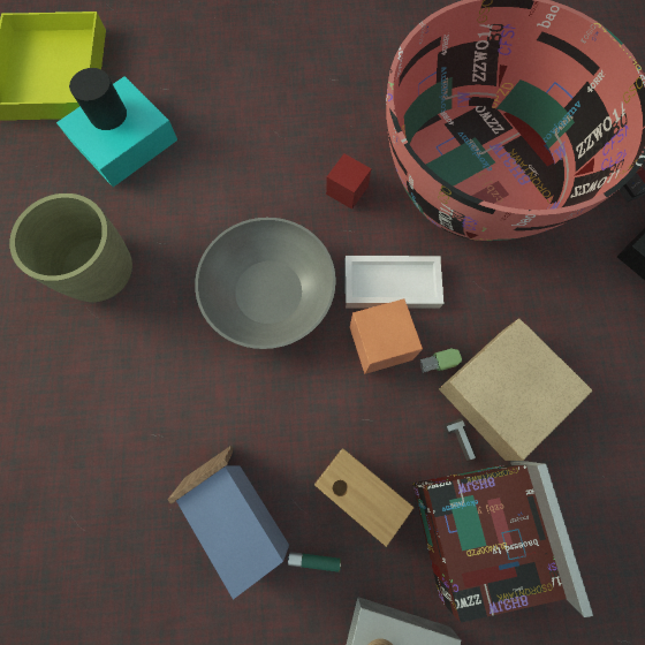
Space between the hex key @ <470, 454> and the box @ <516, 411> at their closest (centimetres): 0.5
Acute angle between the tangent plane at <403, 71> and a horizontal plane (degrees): 82
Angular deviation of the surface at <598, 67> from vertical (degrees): 9
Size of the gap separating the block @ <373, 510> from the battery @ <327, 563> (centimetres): 3.3
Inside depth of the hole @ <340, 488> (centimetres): 1.3
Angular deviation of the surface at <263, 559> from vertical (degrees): 90
